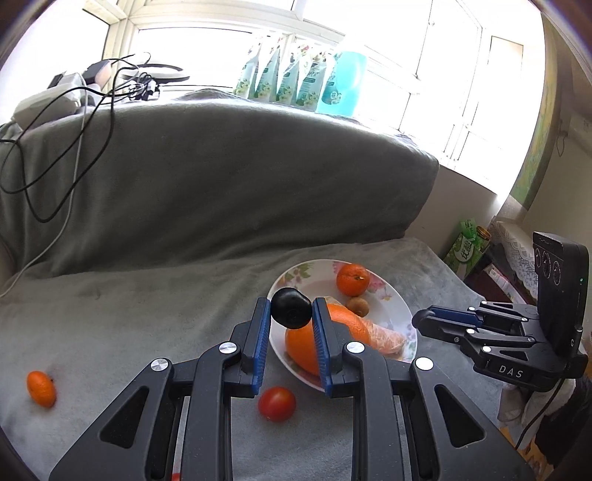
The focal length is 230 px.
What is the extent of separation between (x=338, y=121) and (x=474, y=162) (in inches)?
75.32

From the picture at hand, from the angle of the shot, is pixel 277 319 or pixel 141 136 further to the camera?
pixel 141 136

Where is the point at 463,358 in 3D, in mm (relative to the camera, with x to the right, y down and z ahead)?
(245, 161, 226)

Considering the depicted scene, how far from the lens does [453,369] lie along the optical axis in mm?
212

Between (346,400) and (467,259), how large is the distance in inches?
27.88

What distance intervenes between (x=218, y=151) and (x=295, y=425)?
286 millimetres

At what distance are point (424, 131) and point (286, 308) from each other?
5.708 ft

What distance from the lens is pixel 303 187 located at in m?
0.31

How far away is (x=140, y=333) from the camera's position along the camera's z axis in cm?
18.1

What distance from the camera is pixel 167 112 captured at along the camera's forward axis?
18.1cm

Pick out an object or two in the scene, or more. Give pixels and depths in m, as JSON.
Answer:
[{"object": "grey blanket", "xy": [130, 315], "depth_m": 0.191}, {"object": "floral plate", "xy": [398, 303], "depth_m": 0.260}, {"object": "dark plum", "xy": [291, 308], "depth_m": 0.117}]

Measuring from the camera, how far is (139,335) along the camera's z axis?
0.18m

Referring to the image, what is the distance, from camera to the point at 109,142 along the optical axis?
165mm

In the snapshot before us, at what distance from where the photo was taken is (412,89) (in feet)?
3.33

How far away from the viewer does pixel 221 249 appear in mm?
314

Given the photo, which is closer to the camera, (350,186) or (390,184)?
(350,186)

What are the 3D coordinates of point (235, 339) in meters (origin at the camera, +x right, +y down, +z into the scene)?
(-0.023, 0.038, 0.087)

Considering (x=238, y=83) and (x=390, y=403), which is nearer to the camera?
(x=390, y=403)
